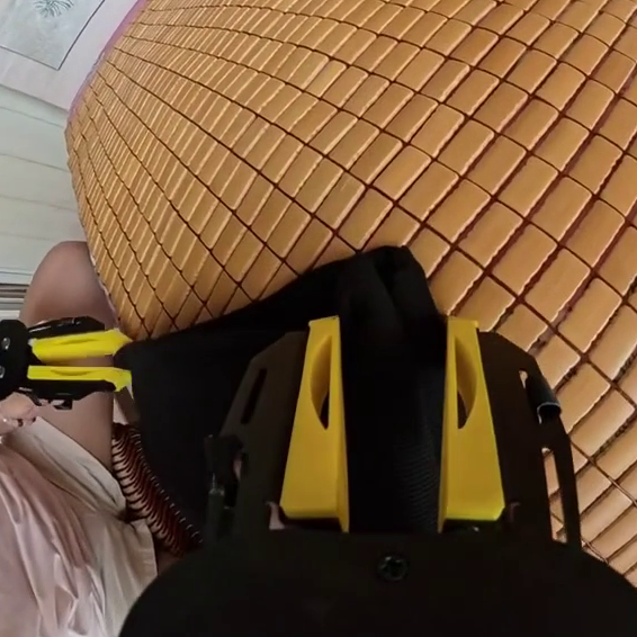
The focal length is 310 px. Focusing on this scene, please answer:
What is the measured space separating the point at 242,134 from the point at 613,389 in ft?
1.262

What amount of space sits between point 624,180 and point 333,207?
0.209m

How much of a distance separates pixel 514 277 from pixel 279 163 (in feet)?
0.711

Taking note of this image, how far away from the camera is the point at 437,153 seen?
192 mm

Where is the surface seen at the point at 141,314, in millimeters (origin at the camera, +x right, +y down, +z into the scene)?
(-224, -5, 372)

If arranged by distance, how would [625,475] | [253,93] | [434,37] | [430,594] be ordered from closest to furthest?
[430,594]
[625,475]
[434,37]
[253,93]

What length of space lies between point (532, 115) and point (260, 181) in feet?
0.756

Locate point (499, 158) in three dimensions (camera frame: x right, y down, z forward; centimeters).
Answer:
(11.4, -10.8, 16.8)

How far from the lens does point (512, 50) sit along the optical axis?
156 mm

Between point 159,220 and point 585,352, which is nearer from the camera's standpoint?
point 585,352

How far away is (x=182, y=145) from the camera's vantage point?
0.346 meters

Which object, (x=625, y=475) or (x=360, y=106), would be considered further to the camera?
(x=360, y=106)

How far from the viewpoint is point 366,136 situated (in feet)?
0.726

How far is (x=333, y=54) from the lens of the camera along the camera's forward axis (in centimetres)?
24.1

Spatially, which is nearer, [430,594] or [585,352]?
[430,594]

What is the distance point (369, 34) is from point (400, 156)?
15.0 centimetres

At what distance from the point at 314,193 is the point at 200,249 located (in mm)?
138

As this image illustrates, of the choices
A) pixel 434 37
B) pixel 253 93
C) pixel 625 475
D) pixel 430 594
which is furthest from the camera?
pixel 253 93

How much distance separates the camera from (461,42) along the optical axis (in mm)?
177

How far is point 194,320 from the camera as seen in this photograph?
1.030 feet

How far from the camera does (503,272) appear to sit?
0.168 metres

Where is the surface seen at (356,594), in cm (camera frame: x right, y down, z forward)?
(0.3, 4.5, 4.0)

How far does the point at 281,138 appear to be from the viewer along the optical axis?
0.266 m
